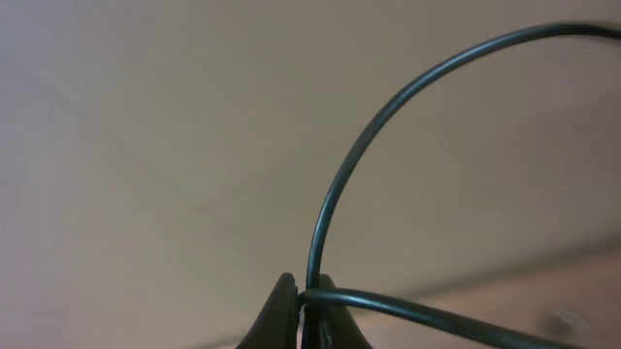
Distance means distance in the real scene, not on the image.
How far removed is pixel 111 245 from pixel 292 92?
0.266 m

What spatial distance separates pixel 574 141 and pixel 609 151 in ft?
0.112

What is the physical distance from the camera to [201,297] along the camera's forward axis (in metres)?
0.418

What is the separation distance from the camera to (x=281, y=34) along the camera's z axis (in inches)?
7.38

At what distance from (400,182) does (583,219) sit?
0.630 ft

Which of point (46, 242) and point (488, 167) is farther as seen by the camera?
point (46, 242)

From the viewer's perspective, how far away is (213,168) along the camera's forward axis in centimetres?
25.1

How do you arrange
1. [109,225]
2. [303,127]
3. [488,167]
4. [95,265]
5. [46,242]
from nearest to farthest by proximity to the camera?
1. [303,127]
2. [488,167]
3. [109,225]
4. [46,242]
5. [95,265]

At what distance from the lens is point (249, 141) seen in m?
0.230

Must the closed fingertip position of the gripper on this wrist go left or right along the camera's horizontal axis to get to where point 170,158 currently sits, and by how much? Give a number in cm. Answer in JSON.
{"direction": "left", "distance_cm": 10.7}

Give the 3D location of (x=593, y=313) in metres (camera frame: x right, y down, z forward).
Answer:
(0.274, 0.134, 0.299)

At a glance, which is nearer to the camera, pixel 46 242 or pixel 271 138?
pixel 271 138

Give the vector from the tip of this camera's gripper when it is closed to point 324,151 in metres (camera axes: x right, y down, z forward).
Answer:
(0.013, -0.051, 0.143)

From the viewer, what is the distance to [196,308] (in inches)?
17.44

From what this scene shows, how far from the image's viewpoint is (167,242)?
0.326 m

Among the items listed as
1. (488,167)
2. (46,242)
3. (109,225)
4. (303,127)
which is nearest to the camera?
(303,127)

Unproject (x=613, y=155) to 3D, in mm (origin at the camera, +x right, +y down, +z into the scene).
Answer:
(234, -14, 238)

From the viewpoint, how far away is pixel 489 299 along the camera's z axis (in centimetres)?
35.5

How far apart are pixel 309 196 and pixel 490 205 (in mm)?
164

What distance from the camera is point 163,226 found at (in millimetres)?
305

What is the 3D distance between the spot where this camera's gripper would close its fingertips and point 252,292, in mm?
342

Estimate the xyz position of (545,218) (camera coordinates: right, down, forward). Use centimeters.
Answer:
(22.6, 4.3, 29.5)

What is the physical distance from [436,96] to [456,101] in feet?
0.049

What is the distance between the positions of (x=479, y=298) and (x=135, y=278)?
41.1 cm

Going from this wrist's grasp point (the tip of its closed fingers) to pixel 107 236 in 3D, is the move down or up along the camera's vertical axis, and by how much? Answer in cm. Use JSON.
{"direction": "down", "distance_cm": 2.8}

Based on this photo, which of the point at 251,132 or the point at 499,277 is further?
the point at 499,277

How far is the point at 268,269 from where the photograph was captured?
1.195 feet
